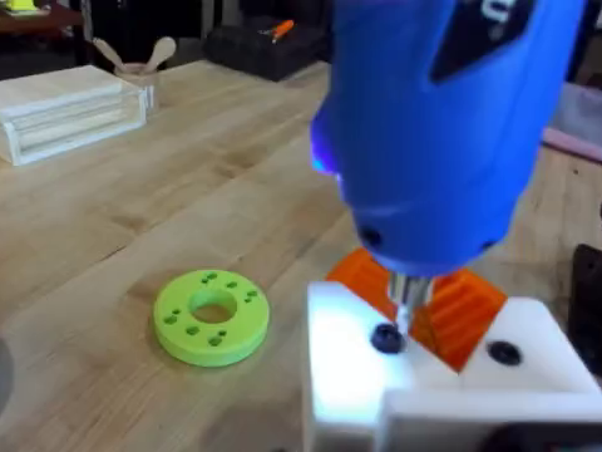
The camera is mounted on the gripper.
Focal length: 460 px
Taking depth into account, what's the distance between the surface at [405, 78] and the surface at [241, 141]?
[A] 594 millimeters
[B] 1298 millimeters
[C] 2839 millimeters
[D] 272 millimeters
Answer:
[A]
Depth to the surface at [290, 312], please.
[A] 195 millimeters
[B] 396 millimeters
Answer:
[B]
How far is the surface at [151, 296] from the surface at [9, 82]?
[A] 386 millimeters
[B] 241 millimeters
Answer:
[A]
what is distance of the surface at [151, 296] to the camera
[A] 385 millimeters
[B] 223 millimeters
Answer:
[A]
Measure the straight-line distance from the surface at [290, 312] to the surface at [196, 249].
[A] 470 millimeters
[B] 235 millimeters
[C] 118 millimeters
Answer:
[C]
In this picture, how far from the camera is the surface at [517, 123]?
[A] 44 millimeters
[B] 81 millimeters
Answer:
[B]
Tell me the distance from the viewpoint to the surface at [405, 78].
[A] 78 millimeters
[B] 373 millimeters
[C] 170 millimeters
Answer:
[A]
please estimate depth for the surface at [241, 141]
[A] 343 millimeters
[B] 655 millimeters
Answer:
[B]
